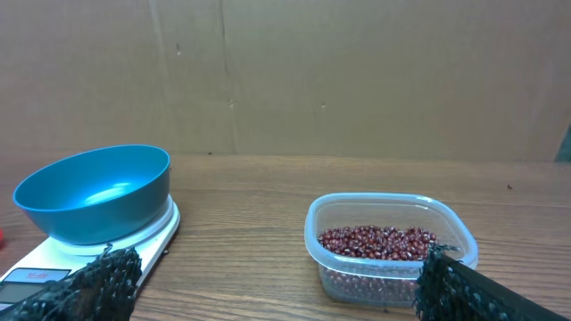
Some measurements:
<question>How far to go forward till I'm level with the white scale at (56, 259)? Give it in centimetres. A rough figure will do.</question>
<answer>About 18 centimetres along the axis.</answer>
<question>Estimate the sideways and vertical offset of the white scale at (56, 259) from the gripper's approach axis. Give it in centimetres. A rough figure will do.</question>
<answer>You'd move 26 centimetres left and 17 centimetres down.</answer>
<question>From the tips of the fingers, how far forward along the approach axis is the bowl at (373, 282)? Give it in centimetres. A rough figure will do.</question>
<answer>About 12 centimetres along the axis.</answer>
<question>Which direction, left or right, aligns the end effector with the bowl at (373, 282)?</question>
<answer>right</answer>
